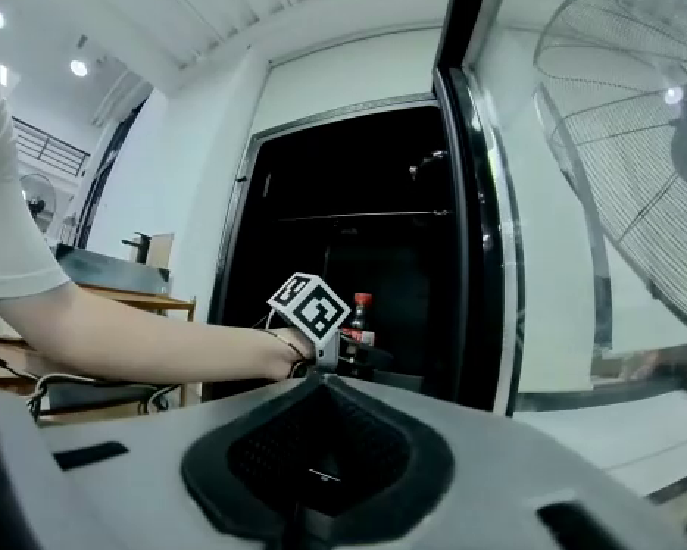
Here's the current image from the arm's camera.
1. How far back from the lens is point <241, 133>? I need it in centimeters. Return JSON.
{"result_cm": 124.1}
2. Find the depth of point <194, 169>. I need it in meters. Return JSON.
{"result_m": 1.050}
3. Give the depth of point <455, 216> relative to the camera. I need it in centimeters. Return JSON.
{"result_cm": 19.7}
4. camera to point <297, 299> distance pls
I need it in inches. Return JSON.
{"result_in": 10.3}
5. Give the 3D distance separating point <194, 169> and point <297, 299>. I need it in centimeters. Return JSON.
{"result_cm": 129.9}
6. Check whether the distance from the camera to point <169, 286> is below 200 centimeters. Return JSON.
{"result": true}
